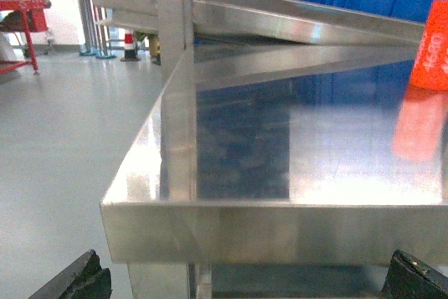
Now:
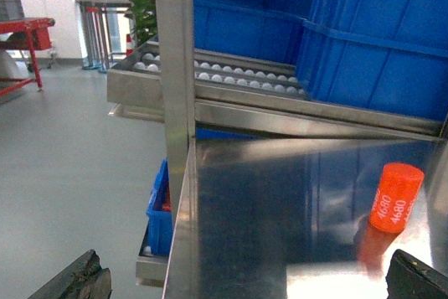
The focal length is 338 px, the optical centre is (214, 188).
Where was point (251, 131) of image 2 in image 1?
[258, 38]
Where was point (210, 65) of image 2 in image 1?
out of view
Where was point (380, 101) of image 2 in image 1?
[403, 12]
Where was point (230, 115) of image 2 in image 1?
[234, 17]
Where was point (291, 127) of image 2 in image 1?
[303, 32]
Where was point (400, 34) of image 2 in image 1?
out of view
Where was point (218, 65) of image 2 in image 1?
out of view
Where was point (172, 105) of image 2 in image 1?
[167, 1]
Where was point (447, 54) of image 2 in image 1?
out of view
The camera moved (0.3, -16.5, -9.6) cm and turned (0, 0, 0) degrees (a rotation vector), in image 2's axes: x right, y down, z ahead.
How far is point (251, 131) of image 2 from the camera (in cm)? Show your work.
Match in image 1: (258, 38)
Lens distortion: small
With the camera's turn undone = (258, 38) rotated by (0, 0, 0) degrees = (258, 38)
Disparity in y = 38 - 131 = -93 px
Pixels from centre = 38 - 188 = -150 px
Depth = (focal length · move down - pixels from centre · move ahead) / disparity = (338 · (-16.5) - (-150) · (-9.6)) / (-93) = (-5577 - 1440) / (-93) = -7017 / (-93) = 75.5 cm
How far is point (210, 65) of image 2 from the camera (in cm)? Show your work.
Match in image 1: out of view, so can't triangulate
Depth by eye ≈ 111.1 cm
